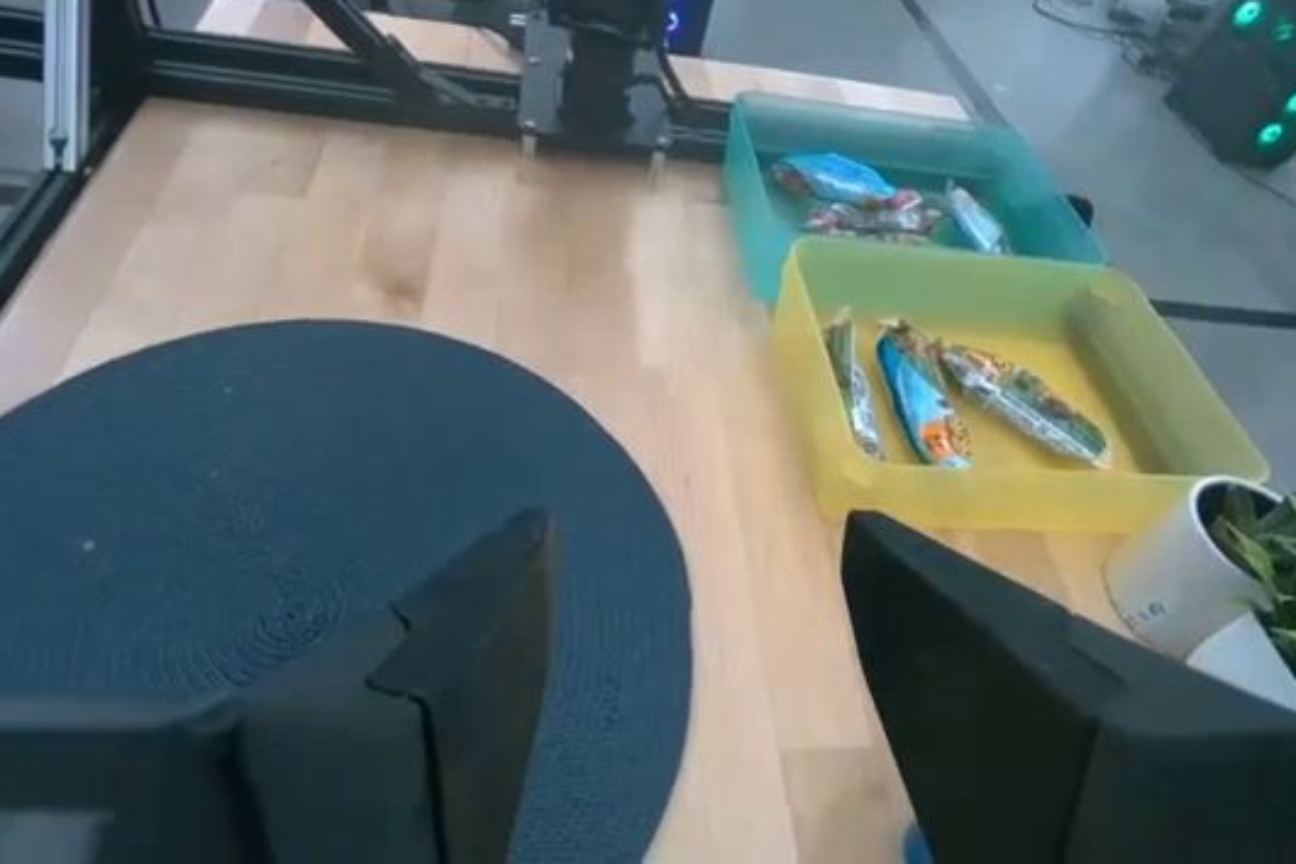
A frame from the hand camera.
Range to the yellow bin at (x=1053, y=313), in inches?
About 22.5 inches.
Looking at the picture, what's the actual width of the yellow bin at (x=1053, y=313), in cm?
About 27.2 centimeters.
